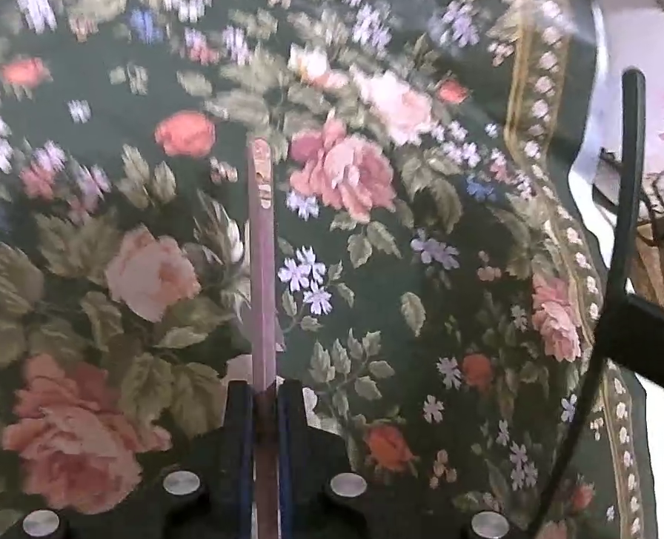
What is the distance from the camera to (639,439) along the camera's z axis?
267 mm

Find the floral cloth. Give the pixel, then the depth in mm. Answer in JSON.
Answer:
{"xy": [88, 219], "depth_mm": 159}

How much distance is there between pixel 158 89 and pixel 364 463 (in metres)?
0.190

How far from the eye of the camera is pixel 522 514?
0.191 metres

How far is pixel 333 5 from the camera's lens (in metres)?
0.259

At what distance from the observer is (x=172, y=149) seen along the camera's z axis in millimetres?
186

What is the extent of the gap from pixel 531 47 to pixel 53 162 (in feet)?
0.953

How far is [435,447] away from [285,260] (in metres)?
0.101

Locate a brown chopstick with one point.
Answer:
(263, 255)

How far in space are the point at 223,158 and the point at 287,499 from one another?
157 mm

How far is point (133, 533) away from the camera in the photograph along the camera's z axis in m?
0.060

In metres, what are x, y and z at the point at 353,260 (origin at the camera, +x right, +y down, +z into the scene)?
(0.010, -0.004, 0.199)

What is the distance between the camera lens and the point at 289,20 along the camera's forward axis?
253 millimetres

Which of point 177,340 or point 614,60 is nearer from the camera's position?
point 177,340

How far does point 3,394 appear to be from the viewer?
122mm

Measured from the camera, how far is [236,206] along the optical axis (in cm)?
18.7

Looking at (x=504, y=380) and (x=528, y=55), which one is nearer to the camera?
(x=504, y=380)

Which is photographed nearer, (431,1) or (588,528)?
(588,528)

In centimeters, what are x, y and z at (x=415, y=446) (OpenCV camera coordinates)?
(3.6, 7.1, 17.5)
